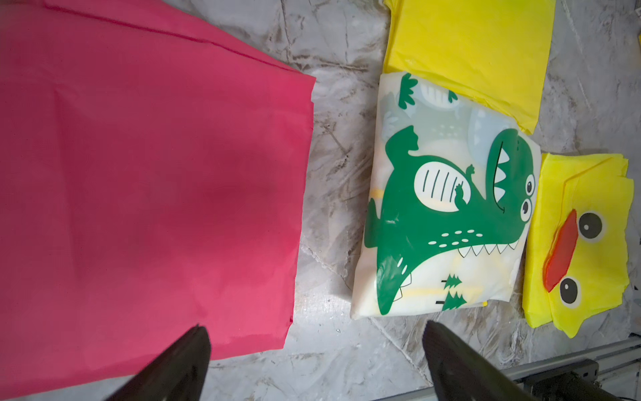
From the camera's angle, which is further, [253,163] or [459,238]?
[459,238]

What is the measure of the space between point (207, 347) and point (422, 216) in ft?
0.602

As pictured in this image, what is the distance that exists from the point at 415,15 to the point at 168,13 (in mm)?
217

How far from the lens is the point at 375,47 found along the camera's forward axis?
22.5 cm

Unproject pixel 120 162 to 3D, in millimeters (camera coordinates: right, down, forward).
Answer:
(-106, -22, 122)

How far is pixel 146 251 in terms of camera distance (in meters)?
0.133

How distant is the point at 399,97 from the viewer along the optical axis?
19.4cm

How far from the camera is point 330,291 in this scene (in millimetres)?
224

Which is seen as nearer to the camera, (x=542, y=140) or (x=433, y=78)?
(x=433, y=78)

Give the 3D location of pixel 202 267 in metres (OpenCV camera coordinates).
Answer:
(-0.075, 0.038, 0.147)

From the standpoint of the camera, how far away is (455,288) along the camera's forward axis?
0.757 ft

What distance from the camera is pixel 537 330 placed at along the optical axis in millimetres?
347

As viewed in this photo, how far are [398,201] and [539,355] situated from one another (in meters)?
0.392

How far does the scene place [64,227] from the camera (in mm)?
117

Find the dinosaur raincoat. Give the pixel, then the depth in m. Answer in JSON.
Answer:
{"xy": [444, 209], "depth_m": 0.210}

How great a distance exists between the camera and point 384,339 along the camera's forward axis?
0.249 metres

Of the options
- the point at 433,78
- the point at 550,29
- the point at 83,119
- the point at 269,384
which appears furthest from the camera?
the point at 550,29

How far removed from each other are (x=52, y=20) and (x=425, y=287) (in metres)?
0.311
